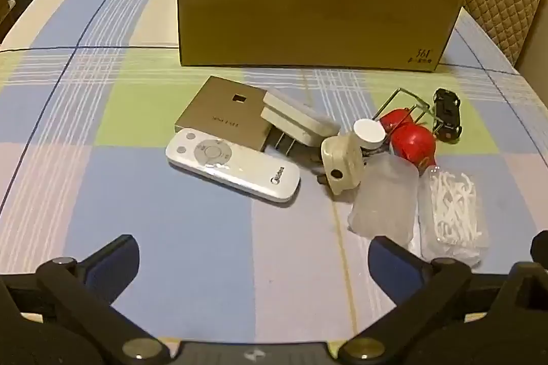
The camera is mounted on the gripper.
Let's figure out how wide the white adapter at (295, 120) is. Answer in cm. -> It's about 3.0 centimeters across.
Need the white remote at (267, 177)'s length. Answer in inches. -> About 4.6 inches.
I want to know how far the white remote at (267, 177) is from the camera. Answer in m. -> Estimated at 0.313 meters.
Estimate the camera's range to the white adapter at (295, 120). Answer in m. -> 0.313 meters, roughly.
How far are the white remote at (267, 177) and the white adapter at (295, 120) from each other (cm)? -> About 5.2 centimeters.
